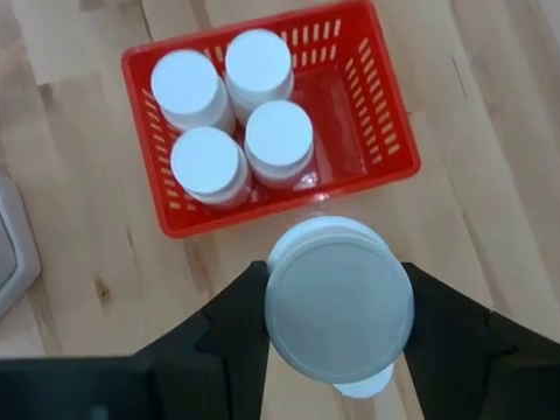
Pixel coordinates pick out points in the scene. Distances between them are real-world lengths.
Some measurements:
straight-line distance the spot at (383, 135) to the spot at (369, 16) ... 72 mm
farther from viewpoint the spot at (506, 218) vs the spot at (369, 16) ... The spot at (506, 218)
the spot at (123, 233) depth from viewpoint ... 276 mm
the spot at (62, 258) depth (from camera) ... 274 mm
depth to the spot at (534, 301) ... 268 mm
